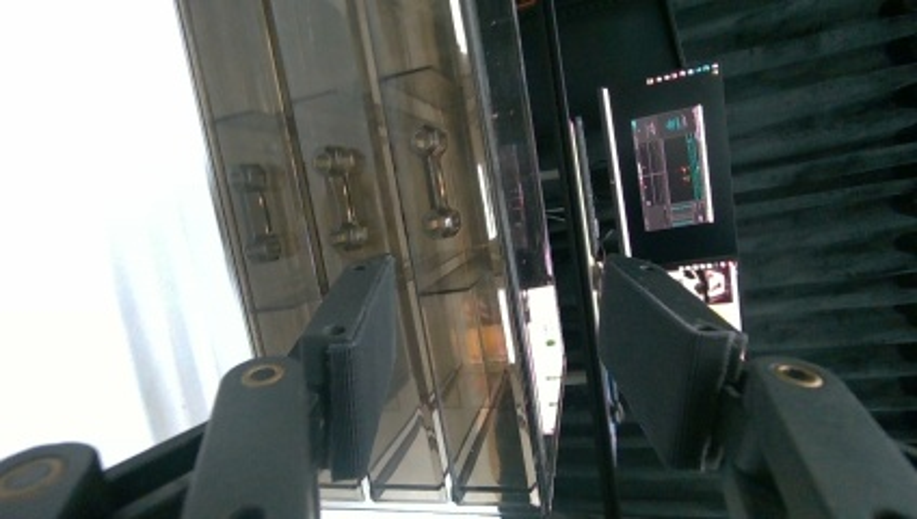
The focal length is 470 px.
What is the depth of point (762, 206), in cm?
189.6
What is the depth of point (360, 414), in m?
0.073
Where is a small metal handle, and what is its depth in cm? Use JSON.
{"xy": [336, 161], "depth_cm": 15.9}
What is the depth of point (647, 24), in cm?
169.8
